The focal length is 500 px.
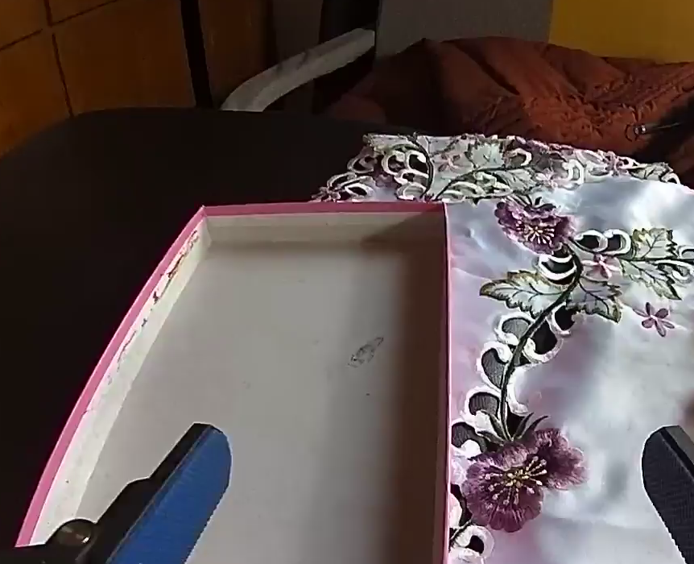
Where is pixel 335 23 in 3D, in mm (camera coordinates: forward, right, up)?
(1093, -50, 625)

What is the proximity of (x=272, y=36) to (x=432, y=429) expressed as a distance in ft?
4.832

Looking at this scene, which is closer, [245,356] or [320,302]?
[245,356]

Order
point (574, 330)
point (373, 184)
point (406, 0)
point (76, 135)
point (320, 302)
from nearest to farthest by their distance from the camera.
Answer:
point (574, 330)
point (320, 302)
point (373, 184)
point (76, 135)
point (406, 0)

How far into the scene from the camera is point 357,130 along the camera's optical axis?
52.8 centimetres

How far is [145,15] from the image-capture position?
987mm

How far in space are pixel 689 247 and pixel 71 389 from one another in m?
0.466

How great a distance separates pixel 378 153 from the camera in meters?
0.460

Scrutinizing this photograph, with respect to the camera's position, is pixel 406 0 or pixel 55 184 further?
pixel 406 0

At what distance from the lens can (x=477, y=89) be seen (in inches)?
26.63

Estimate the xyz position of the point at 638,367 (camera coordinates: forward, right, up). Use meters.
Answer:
(0.243, 0.164, -0.050)

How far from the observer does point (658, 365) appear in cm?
24.3

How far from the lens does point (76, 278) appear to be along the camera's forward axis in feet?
1.253

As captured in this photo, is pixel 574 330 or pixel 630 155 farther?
pixel 630 155

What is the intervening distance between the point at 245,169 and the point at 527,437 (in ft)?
1.228

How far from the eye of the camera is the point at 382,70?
0.891 metres

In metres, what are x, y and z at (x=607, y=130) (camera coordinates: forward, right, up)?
(0.568, 0.338, 0.205)

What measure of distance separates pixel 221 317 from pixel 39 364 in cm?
15.0

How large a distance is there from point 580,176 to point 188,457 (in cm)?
42.3

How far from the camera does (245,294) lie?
1.082 feet

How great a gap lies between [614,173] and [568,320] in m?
0.221

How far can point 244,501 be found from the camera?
0.214 metres

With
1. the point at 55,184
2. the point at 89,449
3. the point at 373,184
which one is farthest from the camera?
the point at 55,184
